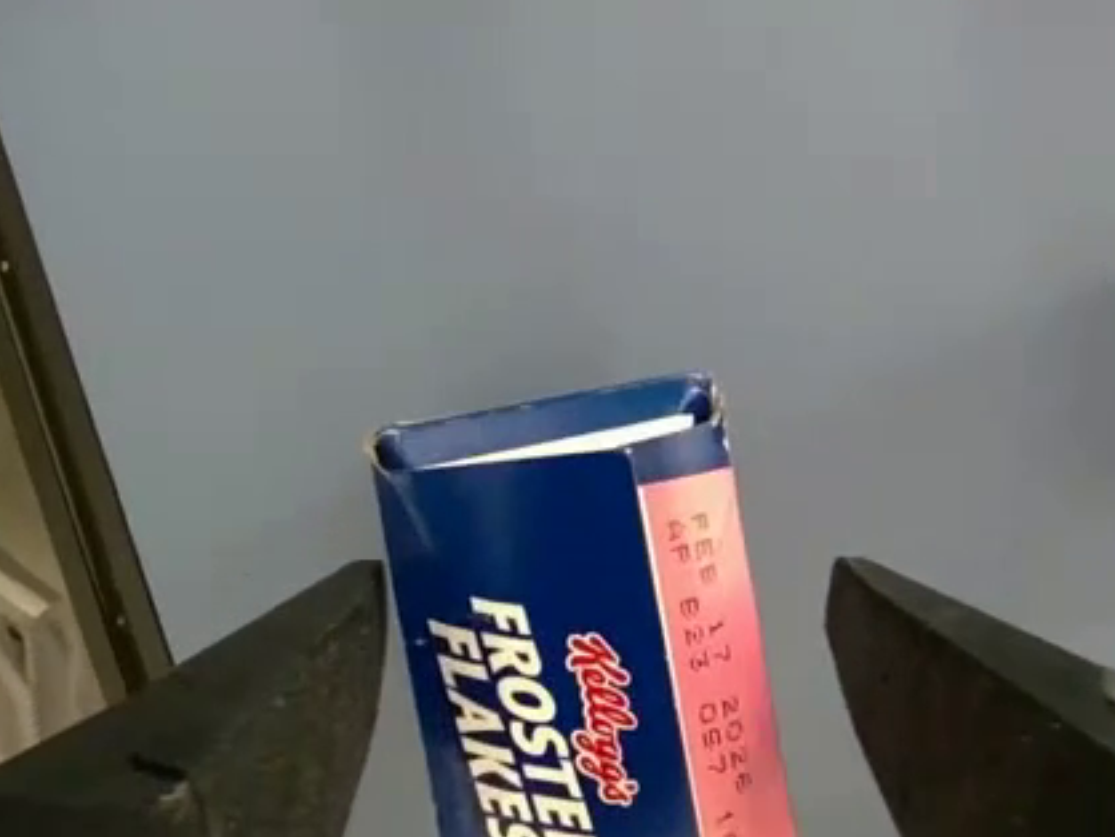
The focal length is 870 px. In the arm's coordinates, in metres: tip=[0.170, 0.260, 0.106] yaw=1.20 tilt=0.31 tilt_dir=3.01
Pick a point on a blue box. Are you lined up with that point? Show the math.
Blue box: pixel (580, 662)
Going straight down, the gripper lands at: (632, 604)
Gap right in the image ~ -0.007 m
Gap up in the image ~ -0.003 m
Image right, in the arm's axes = (cos(yaw), sin(yaw)) = (cos(1.20), sin(1.20)) = (0.362, 0.932)
Image up, in the arm's axes = (-sin(yaw), cos(yaw)) = (-0.932, 0.362)
Move = gap right * image right + gap up * image up = -0.007 * (0.362, 0.932) + (-0.003) * (-0.932, 0.362) = (0.000, -0.008) m
Goal = tip + move = (0.170, 0.260) + (0.000, -0.008) = (0.170, 0.252) m
Length of the move = sqrt(0.000**2 + (-0.008)**2) = 0.008 m
Lined up (within 0.02 m)? 0.008 < 0.02, so yes
